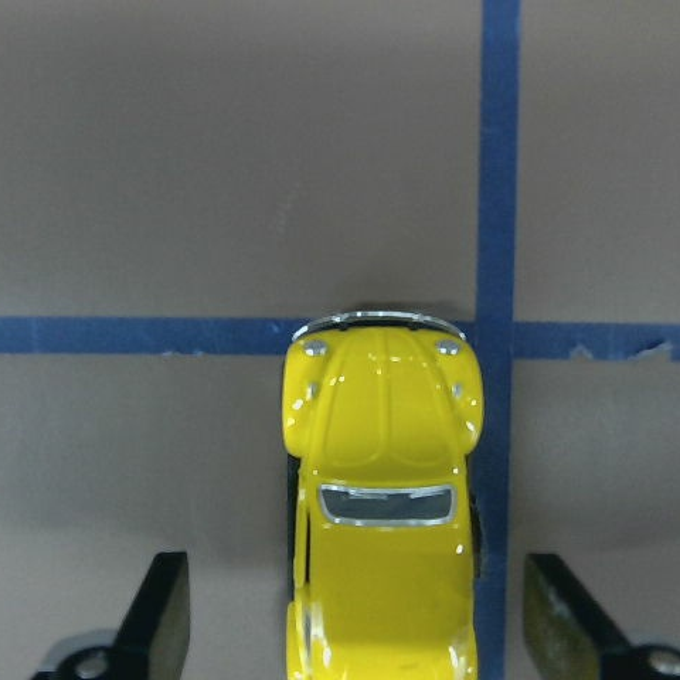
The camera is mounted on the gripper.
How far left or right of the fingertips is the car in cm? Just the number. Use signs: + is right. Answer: 0.6
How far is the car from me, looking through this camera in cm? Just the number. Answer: 15.0
